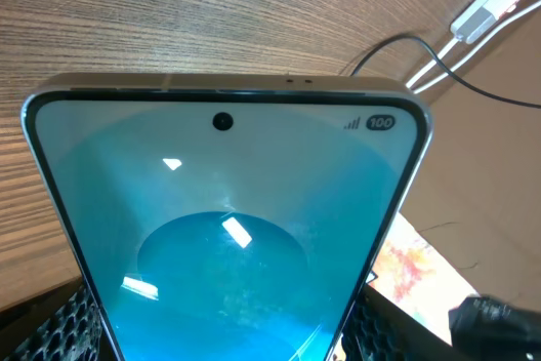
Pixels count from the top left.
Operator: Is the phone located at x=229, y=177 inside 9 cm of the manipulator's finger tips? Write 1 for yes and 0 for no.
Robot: 1
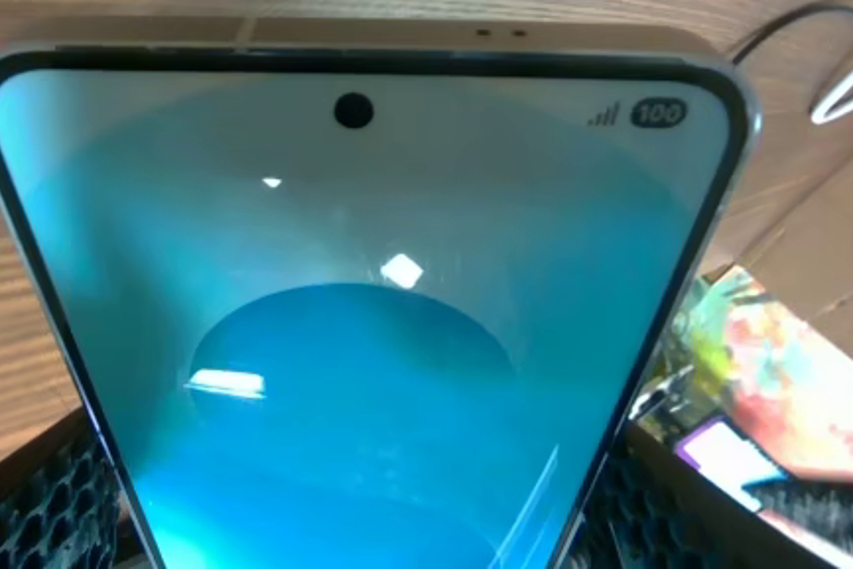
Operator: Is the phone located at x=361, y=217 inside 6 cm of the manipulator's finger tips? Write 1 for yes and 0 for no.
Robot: 1
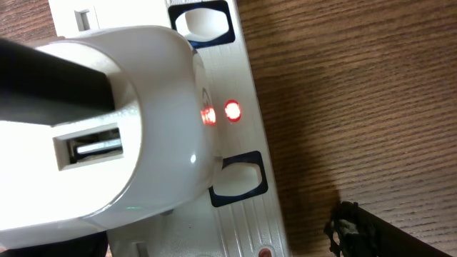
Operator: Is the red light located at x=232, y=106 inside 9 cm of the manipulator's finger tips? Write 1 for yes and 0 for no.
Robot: 1
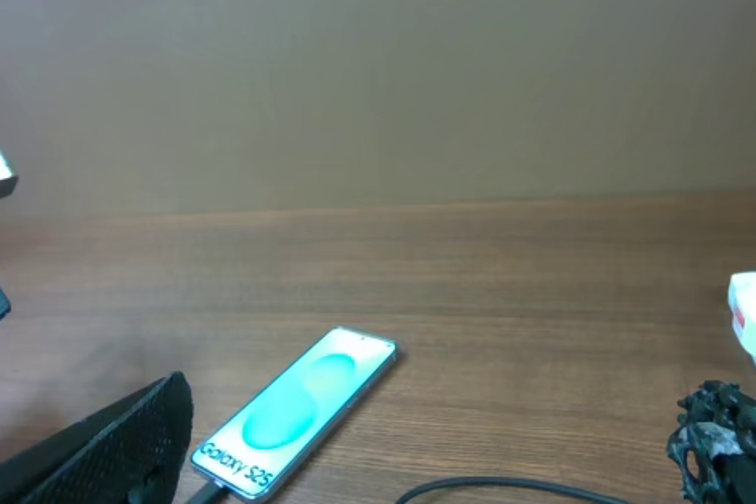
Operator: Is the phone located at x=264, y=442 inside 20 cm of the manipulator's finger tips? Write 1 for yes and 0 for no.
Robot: 0
